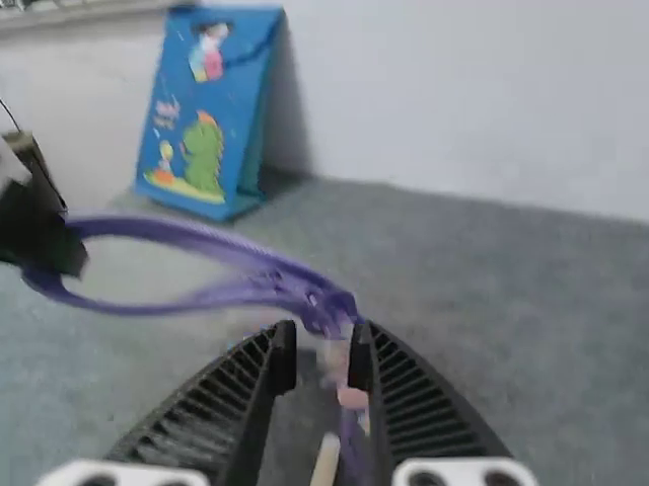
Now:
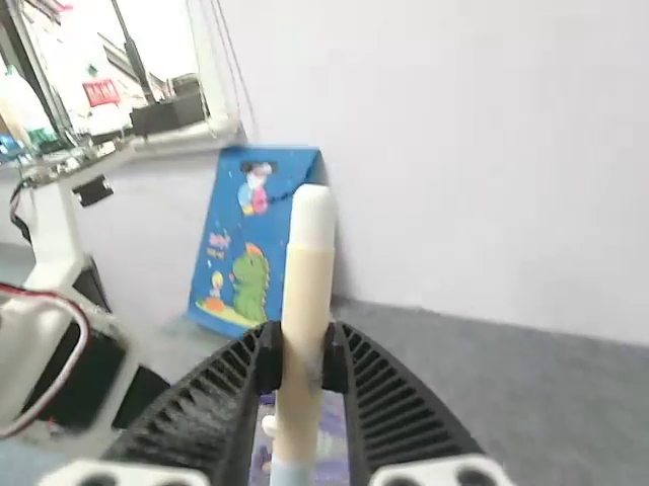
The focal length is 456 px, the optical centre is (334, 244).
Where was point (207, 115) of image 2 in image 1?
out of view
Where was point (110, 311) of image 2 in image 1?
[56, 195]
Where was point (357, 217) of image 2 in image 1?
[321, 86]
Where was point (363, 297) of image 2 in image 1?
[324, 178]
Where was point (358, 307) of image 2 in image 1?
[318, 187]
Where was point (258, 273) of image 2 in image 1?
[210, 143]
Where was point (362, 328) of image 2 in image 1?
[321, 207]
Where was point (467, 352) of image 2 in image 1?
[426, 230]
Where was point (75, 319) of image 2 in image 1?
out of view
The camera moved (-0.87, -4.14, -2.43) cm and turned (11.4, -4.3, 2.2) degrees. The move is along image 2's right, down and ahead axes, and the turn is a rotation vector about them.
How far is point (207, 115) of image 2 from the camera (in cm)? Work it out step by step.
Match in image 1: out of view, so can't triangulate
Estimated depth ~ 70.9 cm
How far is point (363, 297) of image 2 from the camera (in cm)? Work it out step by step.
Match in image 1: (324, 178)
Lens distortion: small
Without the rotation = (324, 178) rotated by (-11.4, 4.3, -2.2) degrees = (358, 269)
Shift in y = 269 - 297 = -28 px
Pixels from centre = 269 - 244 = 25 px
Depth = (focal length * move down - pixels from centre * move ahead) / shift = (456 * (-4.14) - 25 * (-2.43)) / (-28) = (-1887.84 - (-60.75)) / (-28) = -1827.09 / (-28) = 65.3 cm
